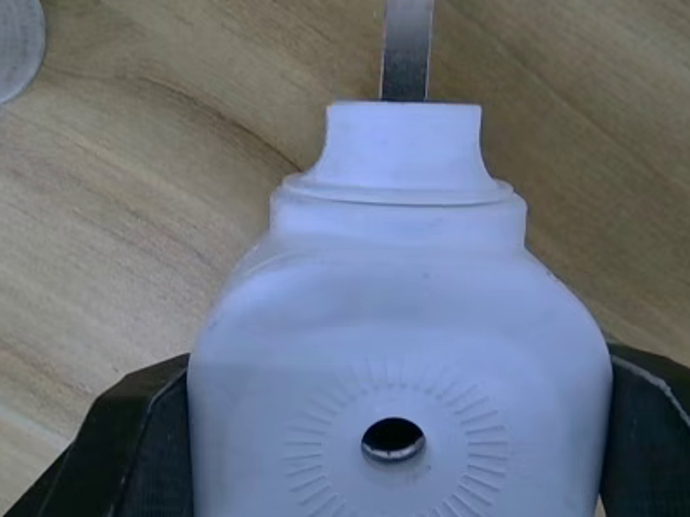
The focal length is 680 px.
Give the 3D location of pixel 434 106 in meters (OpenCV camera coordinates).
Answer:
(0.012, -0.019, 0.088)

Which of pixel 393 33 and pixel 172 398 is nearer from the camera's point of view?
pixel 172 398

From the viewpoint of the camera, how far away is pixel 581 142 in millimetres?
118

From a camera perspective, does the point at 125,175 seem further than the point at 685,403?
Yes

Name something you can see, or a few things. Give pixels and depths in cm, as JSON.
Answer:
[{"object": "white heater", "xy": [396, 434], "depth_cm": 8.8}]

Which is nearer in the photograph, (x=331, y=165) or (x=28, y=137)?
(x=331, y=165)

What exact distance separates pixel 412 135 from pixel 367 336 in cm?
2.6

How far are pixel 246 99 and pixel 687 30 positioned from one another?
0.244ft

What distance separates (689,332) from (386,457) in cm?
7.2

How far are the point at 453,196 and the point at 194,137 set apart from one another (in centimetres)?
5.6

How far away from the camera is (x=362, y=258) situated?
8.2cm

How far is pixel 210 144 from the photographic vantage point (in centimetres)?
12.2

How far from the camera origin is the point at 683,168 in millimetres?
119

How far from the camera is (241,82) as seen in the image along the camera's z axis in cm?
11.9

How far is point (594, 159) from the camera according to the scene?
0.119 metres

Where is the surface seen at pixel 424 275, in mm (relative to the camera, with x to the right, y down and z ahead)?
(10, 2, 81)

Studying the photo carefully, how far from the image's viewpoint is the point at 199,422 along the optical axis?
3.42 inches

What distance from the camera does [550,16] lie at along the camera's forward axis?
113 mm
